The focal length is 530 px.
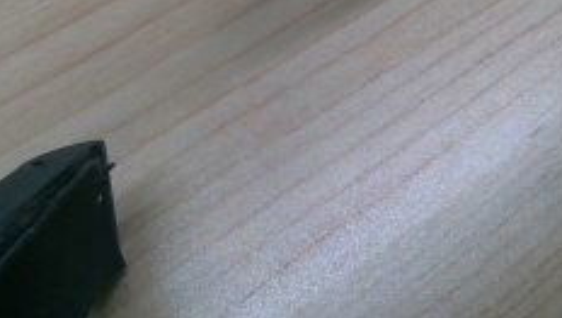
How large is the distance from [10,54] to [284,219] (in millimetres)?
75

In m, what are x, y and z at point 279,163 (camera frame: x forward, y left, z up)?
(0.109, 0.000, -0.001)

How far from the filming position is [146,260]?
0.337 feet

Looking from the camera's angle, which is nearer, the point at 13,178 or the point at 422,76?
the point at 13,178

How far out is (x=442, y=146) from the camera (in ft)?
0.352

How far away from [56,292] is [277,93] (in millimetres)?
60

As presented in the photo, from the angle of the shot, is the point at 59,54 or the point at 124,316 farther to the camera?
the point at 59,54

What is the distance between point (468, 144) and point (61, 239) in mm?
77

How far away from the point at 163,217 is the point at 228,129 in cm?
2.2

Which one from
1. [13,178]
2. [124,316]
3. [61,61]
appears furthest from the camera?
[61,61]

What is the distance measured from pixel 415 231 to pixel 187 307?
45mm

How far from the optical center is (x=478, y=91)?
0.366 feet

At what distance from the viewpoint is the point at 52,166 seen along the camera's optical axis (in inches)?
3.01

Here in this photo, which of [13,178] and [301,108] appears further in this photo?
[301,108]

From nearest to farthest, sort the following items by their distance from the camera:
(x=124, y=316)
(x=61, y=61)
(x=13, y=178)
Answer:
(x=13, y=178) < (x=124, y=316) < (x=61, y=61)

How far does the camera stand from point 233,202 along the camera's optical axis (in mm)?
106

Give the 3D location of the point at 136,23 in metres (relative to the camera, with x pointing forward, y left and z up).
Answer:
(0.125, 0.034, 0.032)

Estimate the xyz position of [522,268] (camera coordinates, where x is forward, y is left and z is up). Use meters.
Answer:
(0.097, -0.045, -0.020)

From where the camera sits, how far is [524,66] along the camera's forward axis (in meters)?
0.113

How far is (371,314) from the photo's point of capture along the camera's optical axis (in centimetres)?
9.6

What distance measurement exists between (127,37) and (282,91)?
0.039m

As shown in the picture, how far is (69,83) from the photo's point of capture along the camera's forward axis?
0.392 ft

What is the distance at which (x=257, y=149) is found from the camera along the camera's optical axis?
11.0 centimetres
